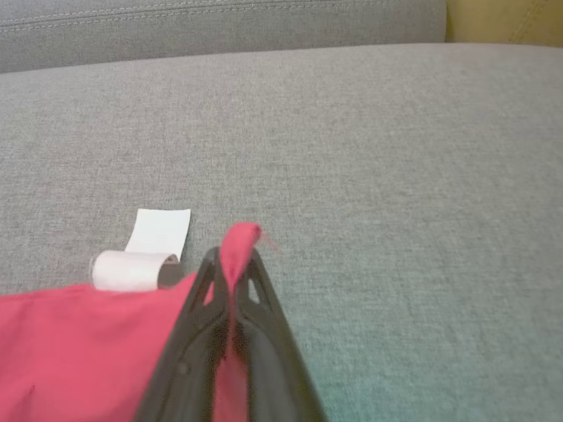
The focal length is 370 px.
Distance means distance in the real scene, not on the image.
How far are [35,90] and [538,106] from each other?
0.308m

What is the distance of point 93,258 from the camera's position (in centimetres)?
14.7

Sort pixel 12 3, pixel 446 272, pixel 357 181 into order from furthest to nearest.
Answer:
pixel 12 3
pixel 357 181
pixel 446 272

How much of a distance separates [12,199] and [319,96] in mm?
176

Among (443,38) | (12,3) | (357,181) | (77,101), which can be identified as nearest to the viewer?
(357,181)

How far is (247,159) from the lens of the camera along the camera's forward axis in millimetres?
189

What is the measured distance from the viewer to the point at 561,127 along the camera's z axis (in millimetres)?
224

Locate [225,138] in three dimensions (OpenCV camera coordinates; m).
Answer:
(-0.030, -0.039, 0.197)

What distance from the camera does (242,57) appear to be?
25.5 centimetres

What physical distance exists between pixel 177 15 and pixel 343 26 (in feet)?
0.513

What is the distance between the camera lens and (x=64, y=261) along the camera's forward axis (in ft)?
0.480

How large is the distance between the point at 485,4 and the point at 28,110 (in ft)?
1.367

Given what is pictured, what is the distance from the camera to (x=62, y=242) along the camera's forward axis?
15.1cm

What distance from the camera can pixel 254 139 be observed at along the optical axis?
19.8 centimetres

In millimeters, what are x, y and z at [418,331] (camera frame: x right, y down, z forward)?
(53, 47, 148)

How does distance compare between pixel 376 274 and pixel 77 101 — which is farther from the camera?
pixel 77 101

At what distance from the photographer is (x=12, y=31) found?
0.325 meters

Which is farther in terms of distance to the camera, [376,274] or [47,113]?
[47,113]

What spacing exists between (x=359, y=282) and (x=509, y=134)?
0.424 ft

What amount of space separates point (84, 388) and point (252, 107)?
0.164 m

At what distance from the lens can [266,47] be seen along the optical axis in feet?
1.172

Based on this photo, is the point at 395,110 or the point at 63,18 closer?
the point at 395,110

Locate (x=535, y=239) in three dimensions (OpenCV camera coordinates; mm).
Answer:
(112, 13, 178)
